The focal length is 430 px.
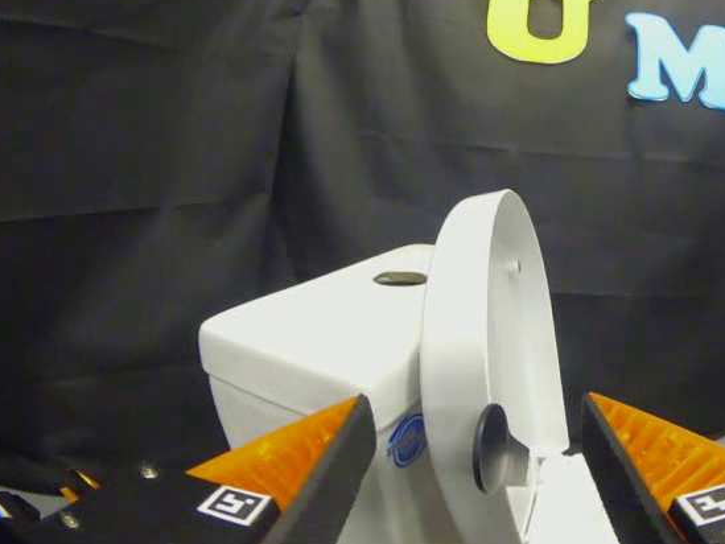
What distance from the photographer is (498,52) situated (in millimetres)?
959

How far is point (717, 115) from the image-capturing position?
80.0 centimetres

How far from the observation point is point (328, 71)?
1.036 metres

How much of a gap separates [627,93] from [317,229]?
3.002 feet

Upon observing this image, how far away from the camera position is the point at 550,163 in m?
0.962

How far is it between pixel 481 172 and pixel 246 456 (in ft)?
3.315

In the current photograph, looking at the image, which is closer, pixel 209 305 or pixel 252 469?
pixel 252 469

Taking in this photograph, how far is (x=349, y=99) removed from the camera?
3.437ft

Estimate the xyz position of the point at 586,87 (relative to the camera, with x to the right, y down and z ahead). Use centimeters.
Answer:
(55.8, -54.9, 91.0)

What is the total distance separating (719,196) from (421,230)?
812 mm

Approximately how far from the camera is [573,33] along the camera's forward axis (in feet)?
2.955

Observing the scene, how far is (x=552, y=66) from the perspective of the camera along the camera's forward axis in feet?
3.042

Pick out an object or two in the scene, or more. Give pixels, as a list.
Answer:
- white toilet (424, 468)
- white seat (576, 534)
- tank (318, 343)
- dark oval button (400, 277)

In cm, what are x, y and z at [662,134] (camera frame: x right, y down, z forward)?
(75.7, -40.5, 86.2)

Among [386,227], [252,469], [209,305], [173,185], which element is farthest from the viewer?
[386,227]

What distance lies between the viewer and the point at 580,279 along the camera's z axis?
0.971 metres

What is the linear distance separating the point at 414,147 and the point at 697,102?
806 mm
